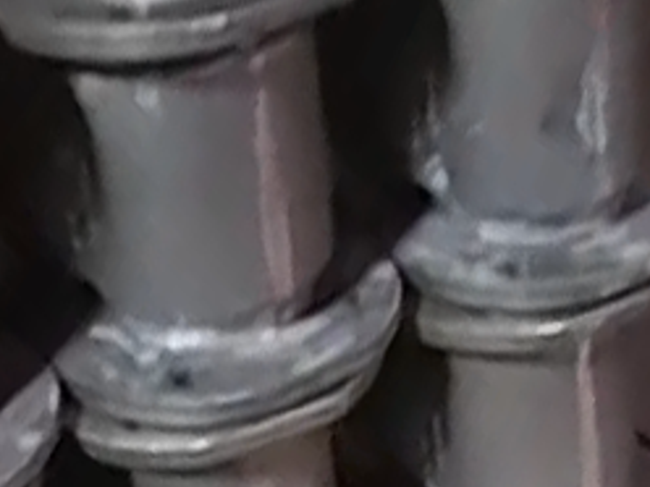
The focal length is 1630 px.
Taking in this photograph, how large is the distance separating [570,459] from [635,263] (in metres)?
0.139

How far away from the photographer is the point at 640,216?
843 mm

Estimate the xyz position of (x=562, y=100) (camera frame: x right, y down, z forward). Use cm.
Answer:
(11.7, -7.0, 80.3)

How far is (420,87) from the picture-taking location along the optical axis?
0.828 m

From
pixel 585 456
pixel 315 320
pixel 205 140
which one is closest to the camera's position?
pixel 205 140

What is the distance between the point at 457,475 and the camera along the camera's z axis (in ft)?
3.041

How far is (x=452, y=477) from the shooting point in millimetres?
929

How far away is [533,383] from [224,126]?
26.7 cm

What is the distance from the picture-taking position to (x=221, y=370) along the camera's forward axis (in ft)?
2.529

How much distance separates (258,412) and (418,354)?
5.75 inches

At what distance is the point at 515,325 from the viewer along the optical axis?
817 mm

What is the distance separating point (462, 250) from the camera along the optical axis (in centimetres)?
86.3

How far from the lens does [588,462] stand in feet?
3.022

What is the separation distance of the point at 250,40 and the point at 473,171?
8.12 inches

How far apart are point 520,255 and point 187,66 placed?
0.228 metres

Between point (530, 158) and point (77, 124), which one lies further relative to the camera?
point (530, 158)

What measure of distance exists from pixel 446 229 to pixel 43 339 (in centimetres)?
22.2

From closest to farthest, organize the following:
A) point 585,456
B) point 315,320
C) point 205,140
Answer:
1. point 205,140
2. point 315,320
3. point 585,456

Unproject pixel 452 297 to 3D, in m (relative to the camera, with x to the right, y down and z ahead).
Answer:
(0.065, 0.027, 0.828)

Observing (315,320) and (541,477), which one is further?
(541,477)

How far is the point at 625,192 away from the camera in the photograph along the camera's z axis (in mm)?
836

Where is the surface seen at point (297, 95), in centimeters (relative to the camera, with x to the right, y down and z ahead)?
(-1.2, -6.7, 74.4)

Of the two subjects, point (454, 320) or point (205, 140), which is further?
point (454, 320)
